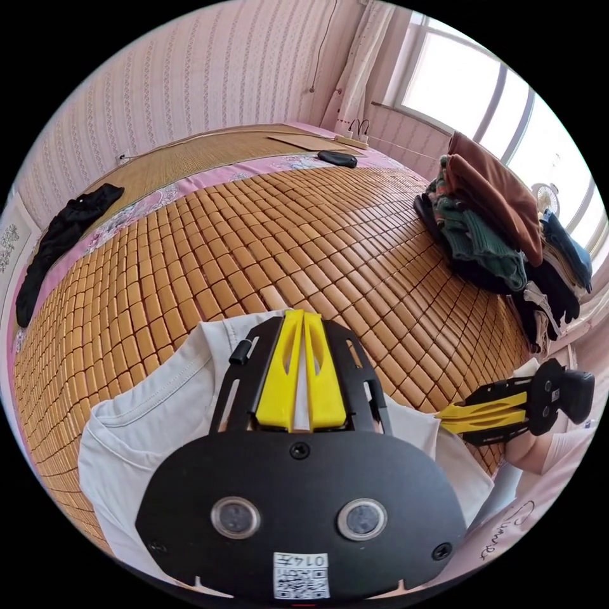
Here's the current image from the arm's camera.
How far is the spot at [224, 425] from me, looking through this camera? Report lengths in mm. Digits only. 57
For this image, determine the depth of the spot at [163, 392]. Report lengths in mm. Digits only. 148
The spot at [356, 270] and the spot at [198, 399]: which is further from the camera? spot at [356, 270]
What is the distance between the camera and the spot at [323, 217]? Report lengths in mm. Digits only. 329
Identify the one closer to the camera: the spot at [286, 167] or the spot at [449, 351]. spot at [449, 351]
Roughly how far is the spot at [356, 270] from the spot at [449, 351] in the actual scene? Report lengths in mm. Digits only. 206
